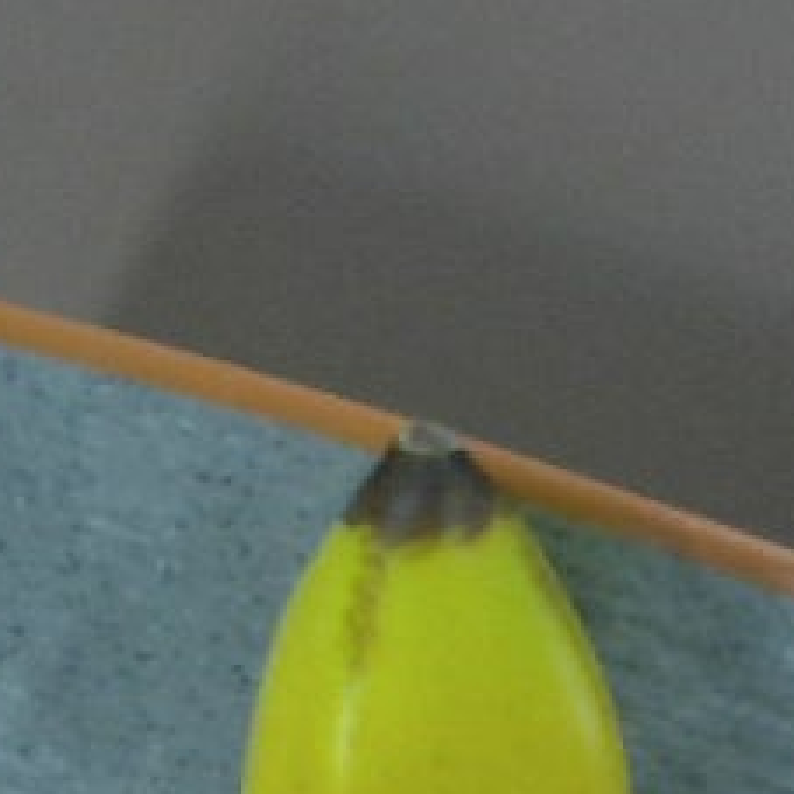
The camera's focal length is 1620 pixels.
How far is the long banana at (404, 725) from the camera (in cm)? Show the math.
Actual size ≈ 3.4 cm
Opposite edges: (253, 725), (617, 725)
Size in pixels = 617 - 253 = 364 px
Depth = focal length * actual size / size in pixels = 1620 * 3.4 / 364 = 15.1 cm
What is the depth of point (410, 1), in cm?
22.3
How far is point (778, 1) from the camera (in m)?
0.225
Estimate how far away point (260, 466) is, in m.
0.163
